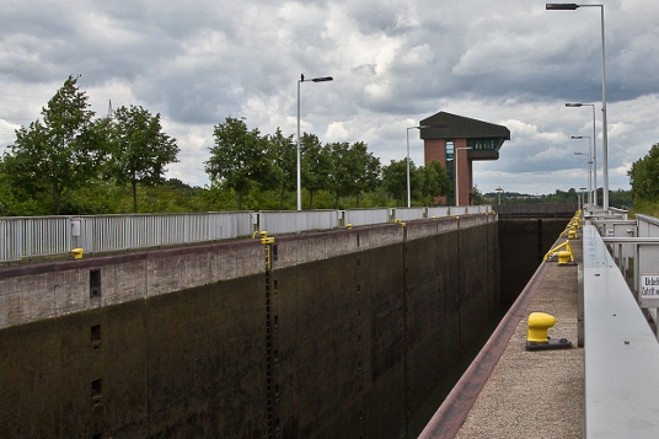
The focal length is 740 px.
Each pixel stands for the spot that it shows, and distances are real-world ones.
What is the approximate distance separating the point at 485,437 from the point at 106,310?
4217 millimetres

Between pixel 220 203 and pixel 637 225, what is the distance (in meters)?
31.4

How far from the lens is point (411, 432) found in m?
17.2

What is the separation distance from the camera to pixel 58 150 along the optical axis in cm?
2446

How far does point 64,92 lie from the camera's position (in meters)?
25.2

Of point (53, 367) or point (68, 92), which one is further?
point (68, 92)

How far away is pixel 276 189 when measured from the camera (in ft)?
131

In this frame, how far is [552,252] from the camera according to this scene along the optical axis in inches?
618

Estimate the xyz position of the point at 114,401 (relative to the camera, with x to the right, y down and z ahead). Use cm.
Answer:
(-191, 164, 713)

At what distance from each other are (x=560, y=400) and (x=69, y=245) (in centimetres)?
829

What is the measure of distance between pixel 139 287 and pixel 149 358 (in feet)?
2.36

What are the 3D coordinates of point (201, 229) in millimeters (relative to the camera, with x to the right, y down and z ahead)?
(-2486, 180, 15163)

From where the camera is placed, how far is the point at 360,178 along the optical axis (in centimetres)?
4913

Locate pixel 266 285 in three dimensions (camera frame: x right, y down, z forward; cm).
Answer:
(-87, 93, 1081)

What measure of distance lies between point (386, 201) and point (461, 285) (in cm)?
3676

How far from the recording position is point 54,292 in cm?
668

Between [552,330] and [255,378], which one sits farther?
[255,378]

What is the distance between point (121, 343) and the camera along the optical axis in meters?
7.46

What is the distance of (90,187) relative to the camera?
96.2 feet

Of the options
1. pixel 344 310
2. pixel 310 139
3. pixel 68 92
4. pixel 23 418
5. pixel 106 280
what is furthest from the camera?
pixel 310 139

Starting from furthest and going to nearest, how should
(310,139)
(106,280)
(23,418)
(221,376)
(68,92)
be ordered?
(310,139), (68,92), (221,376), (106,280), (23,418)

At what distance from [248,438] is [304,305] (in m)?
3.00

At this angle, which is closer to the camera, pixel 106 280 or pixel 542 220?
pixel 106 280
